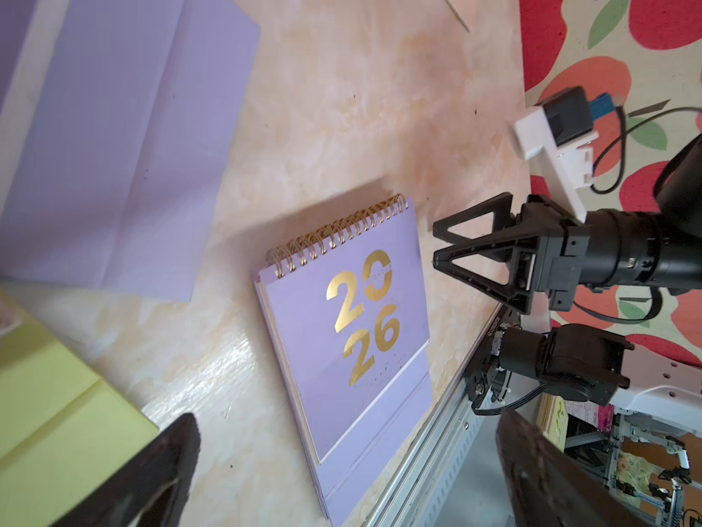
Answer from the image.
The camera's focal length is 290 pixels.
**If the lilac cover @ [110, 211] were picked up and set down at the lilac calendar, which way would it have moved across the image: left or right?**
right

**In the direction the gripper is pointing, would moving 120 millimetres take the fingertips beyond the lilac cover @ [110, 211]?**
Yes.

**Seen from the camera, does the lilac calendar appear farther or closer than the lilac cover @ [110, 211]?**
farther

